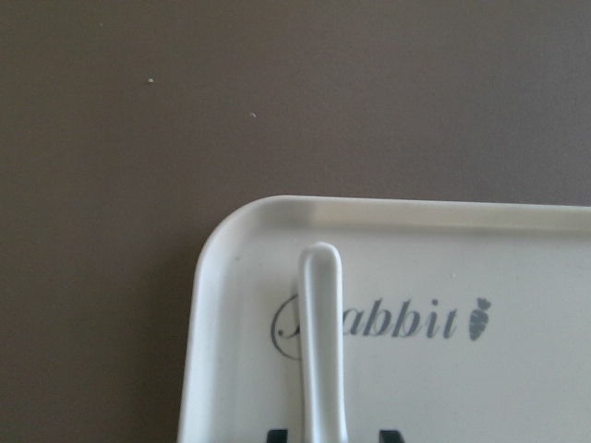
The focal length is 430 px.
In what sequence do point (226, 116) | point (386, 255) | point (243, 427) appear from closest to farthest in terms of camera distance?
point (243, 427), point (386, 255), point (226, 116)

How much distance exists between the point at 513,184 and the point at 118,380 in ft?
0.61

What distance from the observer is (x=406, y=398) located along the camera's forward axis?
16.2 centimetres

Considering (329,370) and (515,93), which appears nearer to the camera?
(329,370)

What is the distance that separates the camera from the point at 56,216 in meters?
0.18

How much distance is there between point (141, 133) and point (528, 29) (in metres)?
0.20

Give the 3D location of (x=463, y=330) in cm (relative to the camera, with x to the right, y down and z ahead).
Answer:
(6.6, 4.4, 17.0)

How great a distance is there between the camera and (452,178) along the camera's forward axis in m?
0.19

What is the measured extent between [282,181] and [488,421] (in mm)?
125

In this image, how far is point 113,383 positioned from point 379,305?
0.11m

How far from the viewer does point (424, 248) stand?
179 mm

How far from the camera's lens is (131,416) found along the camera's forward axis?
6.27 inches

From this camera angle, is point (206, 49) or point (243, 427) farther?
point (206, 49)

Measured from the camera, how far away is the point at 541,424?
16.0 centimetres

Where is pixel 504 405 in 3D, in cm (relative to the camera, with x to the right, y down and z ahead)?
(7.9, 7.1, 16.2)

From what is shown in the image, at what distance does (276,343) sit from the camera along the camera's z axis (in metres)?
0.17

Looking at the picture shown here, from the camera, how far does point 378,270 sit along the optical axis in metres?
0.18

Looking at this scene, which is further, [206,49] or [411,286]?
[206,49]

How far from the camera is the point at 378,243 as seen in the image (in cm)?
17.9

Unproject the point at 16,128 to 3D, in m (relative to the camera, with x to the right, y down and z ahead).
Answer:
(-0.127, -0.042, 0.193)

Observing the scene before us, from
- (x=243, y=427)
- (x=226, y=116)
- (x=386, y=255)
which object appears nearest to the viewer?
(x=243, y=427)

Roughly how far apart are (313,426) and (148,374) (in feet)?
0.21
